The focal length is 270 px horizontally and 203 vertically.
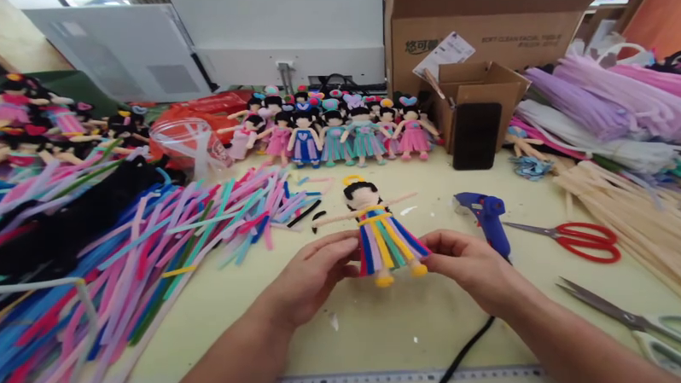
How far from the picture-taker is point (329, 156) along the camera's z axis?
1.807ft

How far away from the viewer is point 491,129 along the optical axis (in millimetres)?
450

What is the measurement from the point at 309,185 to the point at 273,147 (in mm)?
143

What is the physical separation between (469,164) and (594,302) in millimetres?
323

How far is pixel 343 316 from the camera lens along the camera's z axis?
12.59 inches

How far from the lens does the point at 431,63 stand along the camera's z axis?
1.795 ft

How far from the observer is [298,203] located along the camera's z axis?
0.481m

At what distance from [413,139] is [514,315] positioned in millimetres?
410

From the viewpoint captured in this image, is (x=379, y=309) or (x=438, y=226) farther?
(x=438, y=226)

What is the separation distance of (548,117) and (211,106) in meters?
0.865

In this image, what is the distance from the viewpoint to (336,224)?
430mm

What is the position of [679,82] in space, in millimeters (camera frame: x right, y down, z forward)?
(535, -227, 320)

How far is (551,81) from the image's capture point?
45.3 cm

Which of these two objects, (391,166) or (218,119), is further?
(218,119)

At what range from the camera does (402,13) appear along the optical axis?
476 mm

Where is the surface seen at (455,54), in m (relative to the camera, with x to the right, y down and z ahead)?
(0.252, -0.403, 0.523)

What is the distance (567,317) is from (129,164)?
593mm

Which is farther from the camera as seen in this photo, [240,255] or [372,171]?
[372,171]

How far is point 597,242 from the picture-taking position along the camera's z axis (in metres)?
0.334

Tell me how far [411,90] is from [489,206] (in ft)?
1.521

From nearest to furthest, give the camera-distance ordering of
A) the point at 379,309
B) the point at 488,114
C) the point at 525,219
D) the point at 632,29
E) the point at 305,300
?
the point at 305,300, the point at 379,309, the point at 525,219, the point at 488,114, the point at 632,29

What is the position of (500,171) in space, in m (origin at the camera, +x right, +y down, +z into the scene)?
(0.316, -0.053, 0.482)

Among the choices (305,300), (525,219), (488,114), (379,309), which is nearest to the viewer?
(305,300)
